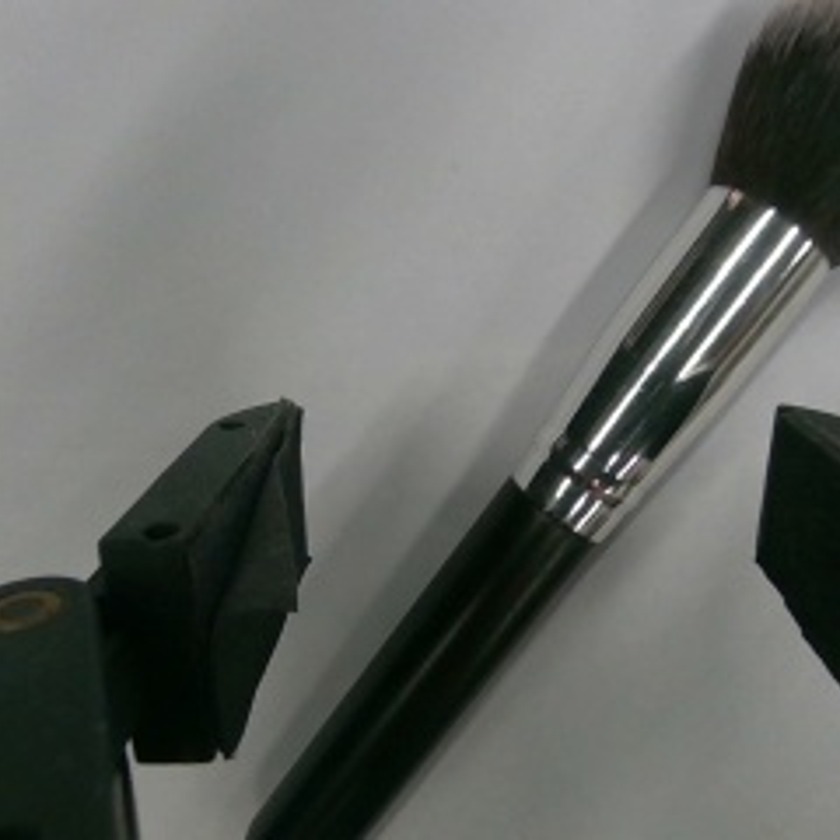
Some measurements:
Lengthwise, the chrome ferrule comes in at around 51 millimetres.
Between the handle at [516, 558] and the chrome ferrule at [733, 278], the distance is 49 millimetres.
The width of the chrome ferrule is 19 millimetres.
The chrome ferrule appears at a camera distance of 102 millimetres.
